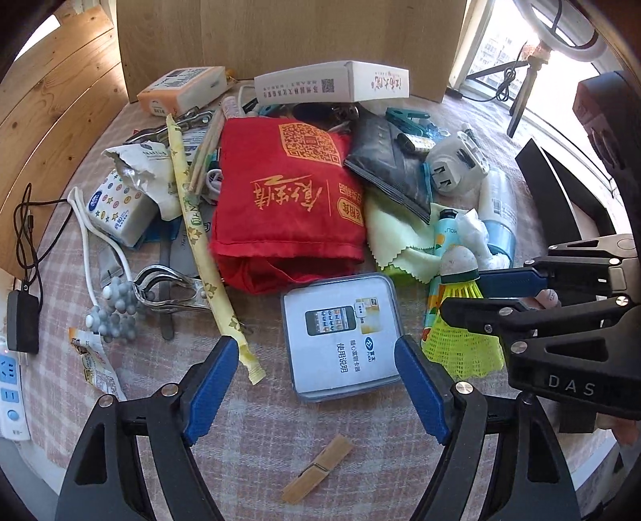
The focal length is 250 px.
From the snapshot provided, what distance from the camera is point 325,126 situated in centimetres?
18.0

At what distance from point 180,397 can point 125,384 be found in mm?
111

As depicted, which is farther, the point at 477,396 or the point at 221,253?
the point at 221,253

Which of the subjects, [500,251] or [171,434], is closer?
[171,434]

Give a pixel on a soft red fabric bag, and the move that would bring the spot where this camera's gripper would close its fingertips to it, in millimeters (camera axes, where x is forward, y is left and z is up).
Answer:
(289, 200), offset (-15, 14, 69)

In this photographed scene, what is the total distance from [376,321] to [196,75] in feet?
1.014

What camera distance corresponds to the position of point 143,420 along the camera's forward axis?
54mm

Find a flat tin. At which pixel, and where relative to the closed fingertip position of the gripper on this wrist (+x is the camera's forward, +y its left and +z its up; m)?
[341, 337], offset (-0.008, -0.012, 0.002)

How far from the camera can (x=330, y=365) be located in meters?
0.117

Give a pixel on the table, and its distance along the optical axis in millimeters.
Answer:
[257,453], 117 millimeters

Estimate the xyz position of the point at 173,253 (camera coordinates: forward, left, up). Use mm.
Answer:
(154, 102, 13)

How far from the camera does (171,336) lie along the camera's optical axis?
134mm

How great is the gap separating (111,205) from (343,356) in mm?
191

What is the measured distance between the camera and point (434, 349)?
0.428 feet

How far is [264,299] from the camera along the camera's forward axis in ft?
0.505

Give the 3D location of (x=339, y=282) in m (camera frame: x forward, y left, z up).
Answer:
(0.132, -0.012, -0.005)

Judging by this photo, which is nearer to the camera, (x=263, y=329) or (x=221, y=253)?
(x=221, y=253)

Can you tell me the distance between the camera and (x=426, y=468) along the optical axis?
0.385 feet

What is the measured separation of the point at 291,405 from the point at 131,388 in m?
0.113

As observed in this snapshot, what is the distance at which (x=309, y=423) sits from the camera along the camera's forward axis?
0.127m
